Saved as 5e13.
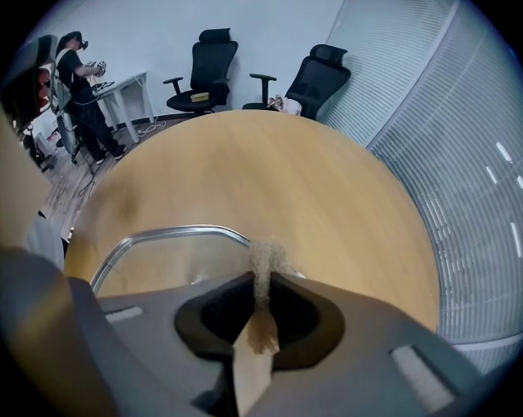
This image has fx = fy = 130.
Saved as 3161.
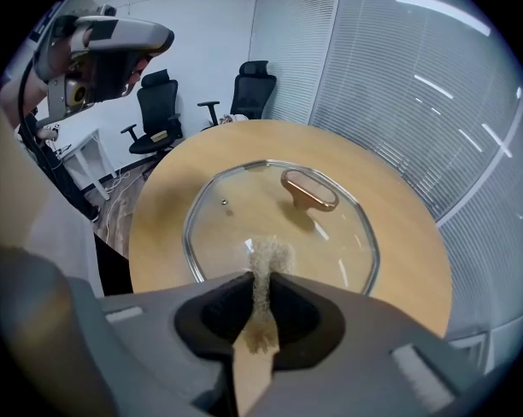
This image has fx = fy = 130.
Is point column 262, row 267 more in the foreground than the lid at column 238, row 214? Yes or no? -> Yes
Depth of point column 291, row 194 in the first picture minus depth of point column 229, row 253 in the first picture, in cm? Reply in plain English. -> From the viewpoint, point column 291, row 194 in the first picture is farther than point column 229, row 253 in the first picture by approximately 6.2 centimeters.
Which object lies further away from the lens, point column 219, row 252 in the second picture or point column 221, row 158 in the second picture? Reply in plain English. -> Of point column 219, row 252 in the second picture and point column 221, row 158 in the second picture, the more distant from the viewpoint is point column 221, row 158 in the second picture.
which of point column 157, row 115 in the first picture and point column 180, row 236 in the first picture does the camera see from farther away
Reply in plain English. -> Seen from the camera, of point column 157, row 115 in the first picture and point column 180, row 236 in the first picture the further one is point column 157, row 115 in the first picture.
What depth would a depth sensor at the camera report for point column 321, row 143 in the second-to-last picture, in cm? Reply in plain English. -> Seen from the camera, point column 321, row 143 in the second-to-last picture lies at a depth of 31.5 centimeters.
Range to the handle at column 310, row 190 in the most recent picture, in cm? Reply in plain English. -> The handle at column 310, row 190 in the most recent picture lies at roughly 13.8 centimeters from the camera.
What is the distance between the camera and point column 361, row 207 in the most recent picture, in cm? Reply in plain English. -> The camera depth at point column 361, row 207 in the most recent picture is 23.9 centimeters.
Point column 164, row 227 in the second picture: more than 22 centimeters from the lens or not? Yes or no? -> No
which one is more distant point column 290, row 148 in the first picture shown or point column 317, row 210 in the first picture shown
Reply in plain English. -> Comparing point column 317, row 210 in the first picture shown and point column 290, row 148 in the first picture shown, the more distant object is point column 290, row 148 in the first picture shown.
